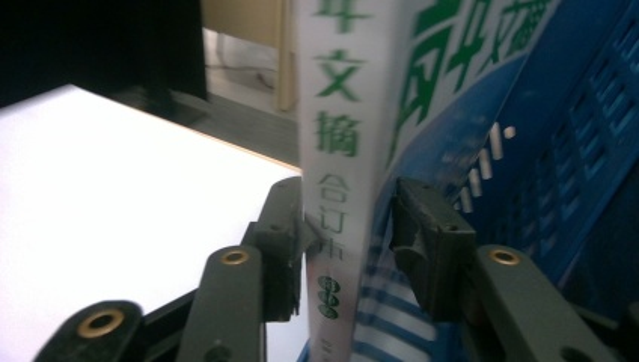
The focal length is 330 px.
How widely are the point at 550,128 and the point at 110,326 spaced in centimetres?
25.0

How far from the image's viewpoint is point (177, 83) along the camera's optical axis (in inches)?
56.09

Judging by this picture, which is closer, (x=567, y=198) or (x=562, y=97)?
(x=567, y=198)

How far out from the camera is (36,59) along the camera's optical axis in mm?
1070

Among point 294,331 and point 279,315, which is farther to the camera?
point 294,331

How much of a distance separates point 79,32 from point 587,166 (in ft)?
4.910

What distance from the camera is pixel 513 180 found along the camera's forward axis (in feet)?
0.782

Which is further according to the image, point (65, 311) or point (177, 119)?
point (177, 119)

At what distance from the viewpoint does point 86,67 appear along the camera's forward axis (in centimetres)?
122.3

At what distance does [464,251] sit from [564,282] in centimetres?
8.6

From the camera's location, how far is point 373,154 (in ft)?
0.223

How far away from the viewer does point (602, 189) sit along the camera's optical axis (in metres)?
0.131

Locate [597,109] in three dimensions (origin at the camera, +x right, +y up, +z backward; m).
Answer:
(0.140, 0.036, -0.164)

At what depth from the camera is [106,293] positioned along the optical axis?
0.822ft

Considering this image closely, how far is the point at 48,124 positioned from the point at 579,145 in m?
0.527

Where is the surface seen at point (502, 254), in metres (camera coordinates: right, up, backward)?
(0.039, -0.016, -0.069)

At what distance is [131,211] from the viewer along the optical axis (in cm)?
31.3
